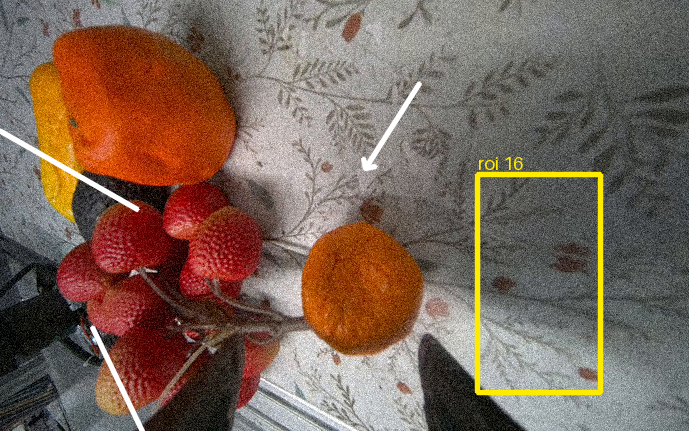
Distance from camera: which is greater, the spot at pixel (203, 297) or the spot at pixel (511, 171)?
The spot at pixel (203, 297)
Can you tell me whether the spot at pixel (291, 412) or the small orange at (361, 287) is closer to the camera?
The small orange at (361, 287)
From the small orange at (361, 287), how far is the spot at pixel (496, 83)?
8.9 cm
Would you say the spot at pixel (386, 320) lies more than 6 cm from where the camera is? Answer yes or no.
Yes
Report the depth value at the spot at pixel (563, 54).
8.2 cm
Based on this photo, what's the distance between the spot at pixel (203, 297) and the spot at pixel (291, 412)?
12.5 cm
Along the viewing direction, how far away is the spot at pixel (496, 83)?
9.1 cm
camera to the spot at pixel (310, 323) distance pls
9.5 cm
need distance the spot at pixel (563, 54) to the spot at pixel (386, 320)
10.6 cm
